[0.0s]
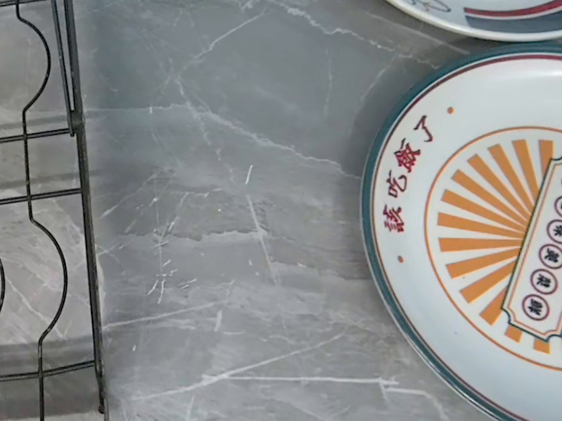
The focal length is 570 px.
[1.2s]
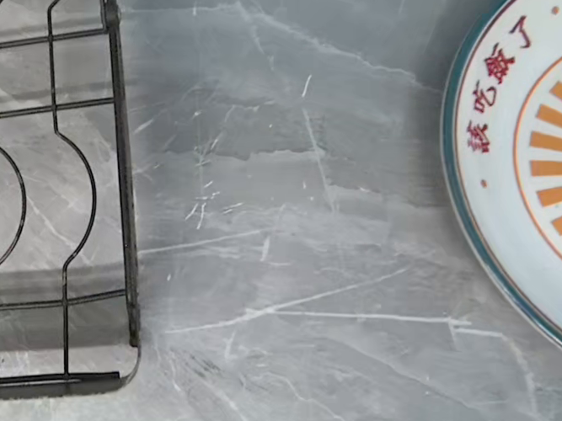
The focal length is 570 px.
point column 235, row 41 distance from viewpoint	0.320 metres
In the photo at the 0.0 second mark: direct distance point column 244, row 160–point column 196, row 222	0.048 metres
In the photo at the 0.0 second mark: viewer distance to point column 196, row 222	0.344 metres
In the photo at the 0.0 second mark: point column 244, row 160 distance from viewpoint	0.361 metres
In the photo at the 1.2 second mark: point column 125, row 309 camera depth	0.282 metres
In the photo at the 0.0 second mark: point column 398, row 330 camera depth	0.354 metres
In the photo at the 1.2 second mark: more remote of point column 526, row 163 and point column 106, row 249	point column 526, row 163
